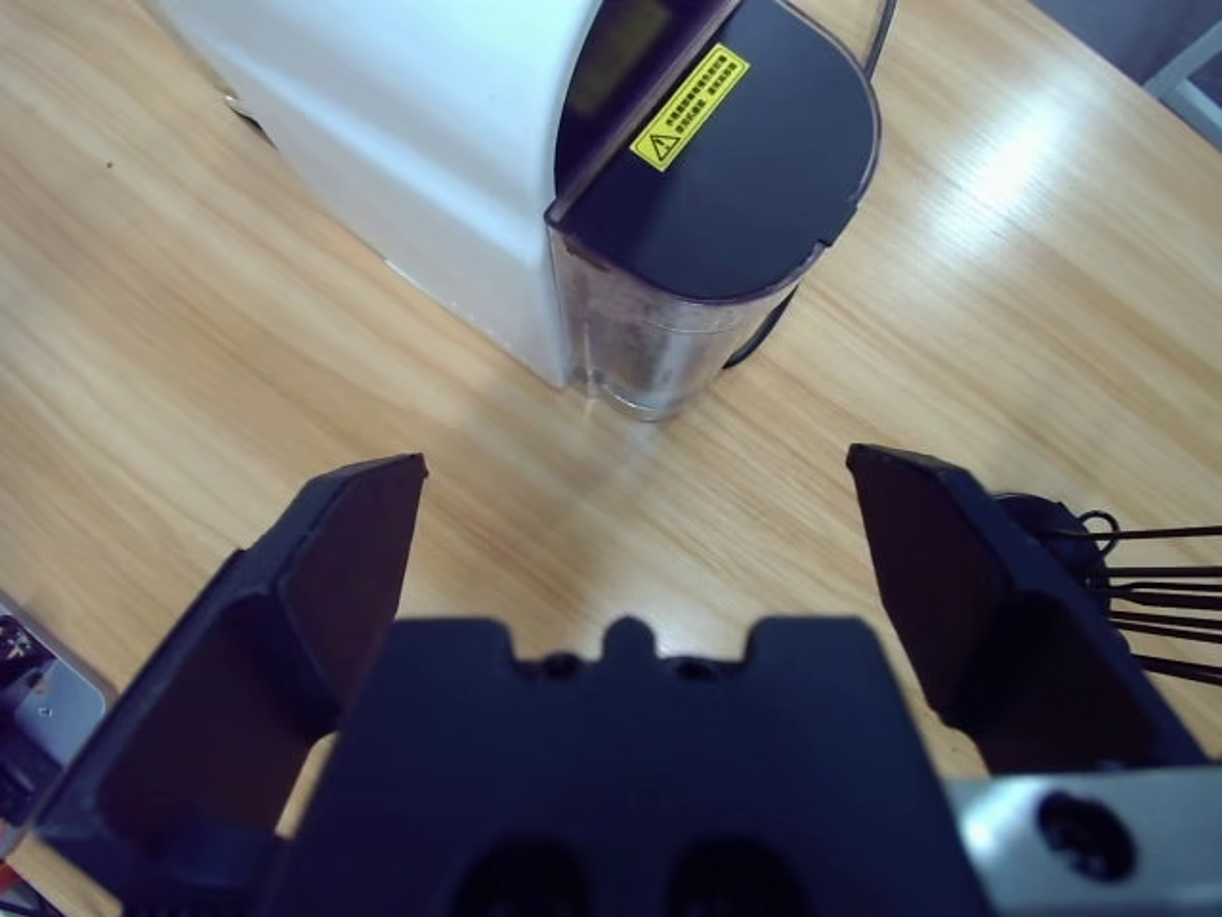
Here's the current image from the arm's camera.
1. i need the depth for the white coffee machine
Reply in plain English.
Measured from the camera, the white coffee machine is 16.3 cm away.
